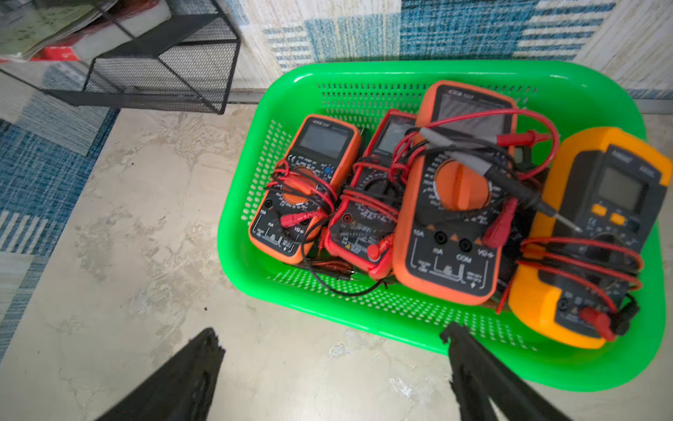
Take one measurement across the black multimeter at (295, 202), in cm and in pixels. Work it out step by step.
Real size ≈ 17.3 cm
Endpoints: (269, 254), (338, 120)
Size in the image = √((338 − 269)² + (254 − 120)²) = 151 px
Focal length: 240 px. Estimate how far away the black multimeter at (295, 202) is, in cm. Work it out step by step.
Distance = focal length × real size / size in the image = 240 × 17.3 / 151 = 27.5 cm
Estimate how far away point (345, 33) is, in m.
0.328
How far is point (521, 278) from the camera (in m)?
0.180
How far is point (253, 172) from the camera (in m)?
0.288
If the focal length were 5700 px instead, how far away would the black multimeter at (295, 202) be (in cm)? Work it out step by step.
Distance = focal length × real size / size in the image = 5700 × 17.3 / 151 = 653.0 cm
